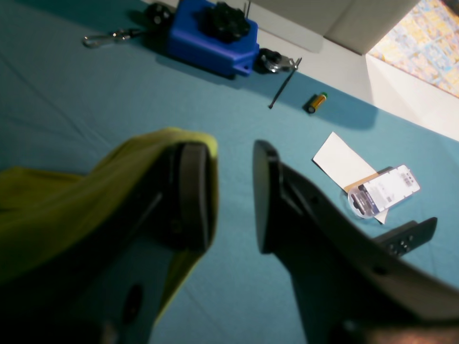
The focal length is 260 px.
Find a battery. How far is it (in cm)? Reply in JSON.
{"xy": [316, 102], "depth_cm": 41.1}
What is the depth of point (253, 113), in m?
0.37
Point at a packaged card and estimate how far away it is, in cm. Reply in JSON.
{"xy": [384, 191], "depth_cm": 37.9}
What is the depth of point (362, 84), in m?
0.49
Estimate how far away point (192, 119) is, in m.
0.34
